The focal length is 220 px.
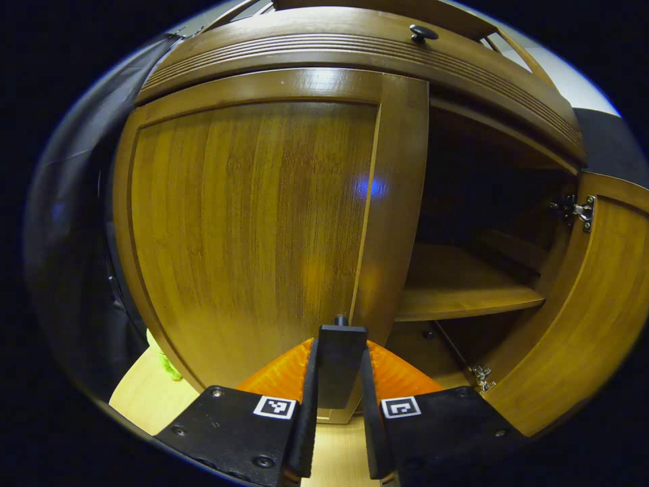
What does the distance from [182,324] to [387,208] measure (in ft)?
0.739

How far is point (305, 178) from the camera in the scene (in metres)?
0.124

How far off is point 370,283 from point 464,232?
349 mm

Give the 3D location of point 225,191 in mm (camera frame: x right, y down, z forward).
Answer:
(-65, -39, 128)

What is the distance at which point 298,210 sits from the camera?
131 millimetres

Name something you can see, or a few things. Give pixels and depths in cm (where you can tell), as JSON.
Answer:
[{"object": "shoe cabinet", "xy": [347, 53]}, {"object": "wooden shelf", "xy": [462, 294], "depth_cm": 20.1}, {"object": "dark bar handle", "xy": [339, 362], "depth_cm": 11.5}, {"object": "metal hinge", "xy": [577, 209]}]

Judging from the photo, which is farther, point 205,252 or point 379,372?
point 205,252

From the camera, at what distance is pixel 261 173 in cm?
12.4

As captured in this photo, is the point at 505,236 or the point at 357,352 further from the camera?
the point at 505,236

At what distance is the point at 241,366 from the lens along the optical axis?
0.632 ft

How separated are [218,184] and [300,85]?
90mm

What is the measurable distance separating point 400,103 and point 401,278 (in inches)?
5.23

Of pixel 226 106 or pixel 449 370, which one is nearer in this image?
pixel 226 106

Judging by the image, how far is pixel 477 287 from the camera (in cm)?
21.6

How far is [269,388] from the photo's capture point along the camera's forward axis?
7.6 cm

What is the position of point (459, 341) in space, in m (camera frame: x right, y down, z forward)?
(0.309, 0.259, 0.382)

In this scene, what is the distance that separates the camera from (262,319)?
16.3 centimetres

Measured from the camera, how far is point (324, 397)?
0.122 m
